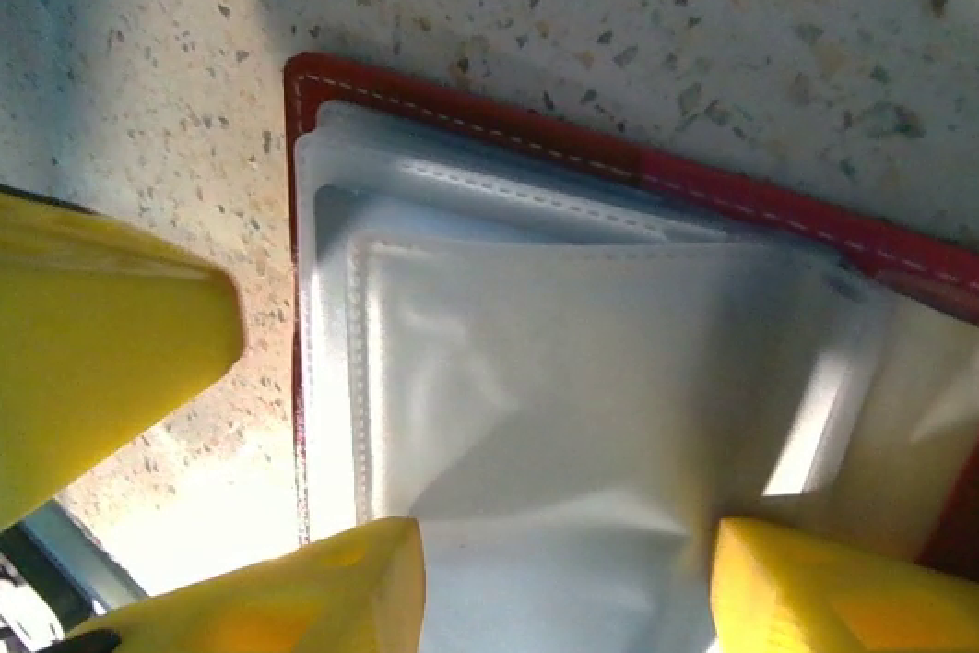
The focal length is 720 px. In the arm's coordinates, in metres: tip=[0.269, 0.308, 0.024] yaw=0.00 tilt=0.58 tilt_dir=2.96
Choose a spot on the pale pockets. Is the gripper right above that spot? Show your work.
Pale pockets: at (576, 390)
Spot straight below the gripper: (604, 516)
Offset right in the image ≈ -0.004 m
Offset up in the image ≈ 0.019 m
Image right, in the arm's axes = (cos(yaw), sin(yaw)) = (cos(0.00), sin(0.00)) = (1.000, 0.000)
Image up, in the arm's axes = (-sin(yaw), cos(yaw)) = (0.000, 1.000)
Move = offset right · image right + offset up · image up = -0.004 · (1.000, 0.000) + 0.019 · (0.000, 1.000) = (-0.004, 0.019) m
Goal = tip + move = (0.269, 0.308) + (-0.004, 0.019) = (0.265, 0.327) m
Distance to move = √((-0.004)² + 0.019²) = 0.019 m
Lined up (within 0.02 m)? 0.019 < 0.02, so yes
